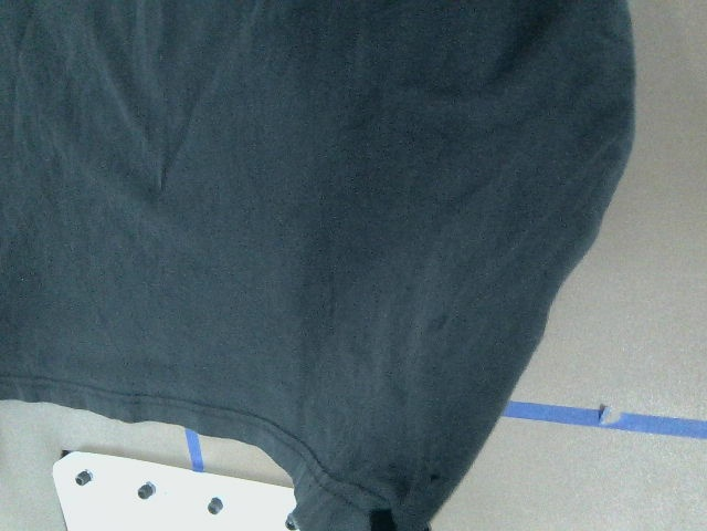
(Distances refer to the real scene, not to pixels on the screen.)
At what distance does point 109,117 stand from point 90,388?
0.20 m

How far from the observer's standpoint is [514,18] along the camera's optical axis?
0.742 ft

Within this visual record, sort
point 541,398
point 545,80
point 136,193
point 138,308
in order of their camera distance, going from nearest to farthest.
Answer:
1. point 545,80
2. point 541,398
3. point 136,193
4. point 138,308

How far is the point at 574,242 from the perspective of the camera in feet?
0.78

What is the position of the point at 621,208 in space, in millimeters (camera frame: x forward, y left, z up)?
(236, -123, 26)

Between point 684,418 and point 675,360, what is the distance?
0.104 ft

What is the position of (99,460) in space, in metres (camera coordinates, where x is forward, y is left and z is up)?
(0.387, 0.193, -0.149)

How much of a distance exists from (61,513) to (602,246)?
472mm

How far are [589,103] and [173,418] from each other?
31.8 cm

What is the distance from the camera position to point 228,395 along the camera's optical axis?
0.33 meters

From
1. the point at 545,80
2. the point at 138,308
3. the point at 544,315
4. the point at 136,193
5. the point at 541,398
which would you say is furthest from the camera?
the point at 138,308

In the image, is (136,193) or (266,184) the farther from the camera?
(136,193)

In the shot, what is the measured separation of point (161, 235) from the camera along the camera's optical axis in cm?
31.7

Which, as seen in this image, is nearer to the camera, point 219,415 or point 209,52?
point 209,52

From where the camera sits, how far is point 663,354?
0.25 meters

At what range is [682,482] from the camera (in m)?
0.26

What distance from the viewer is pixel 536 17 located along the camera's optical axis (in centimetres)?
22.3

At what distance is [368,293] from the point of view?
0.28 m

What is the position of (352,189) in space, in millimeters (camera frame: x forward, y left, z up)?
(272, 1, 40)

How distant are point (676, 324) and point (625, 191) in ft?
0.23

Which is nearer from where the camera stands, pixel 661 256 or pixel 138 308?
pixel 661 256

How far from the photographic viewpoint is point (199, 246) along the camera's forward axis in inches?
12.23

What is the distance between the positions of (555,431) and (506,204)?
0.13 metres
